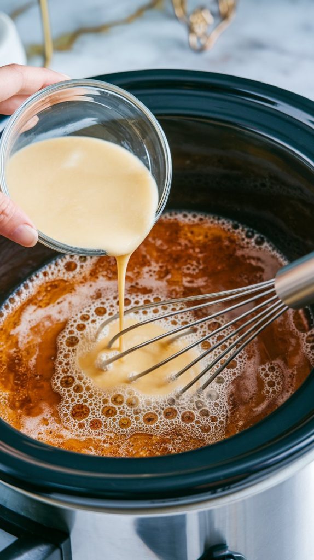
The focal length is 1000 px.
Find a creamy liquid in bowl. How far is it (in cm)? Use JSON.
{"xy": [87, 196], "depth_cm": 56.7}
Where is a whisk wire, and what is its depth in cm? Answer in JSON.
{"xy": [179, 328], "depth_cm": 54.7}
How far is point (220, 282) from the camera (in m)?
0.68
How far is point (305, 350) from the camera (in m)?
0.62
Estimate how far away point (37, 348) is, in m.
0.65
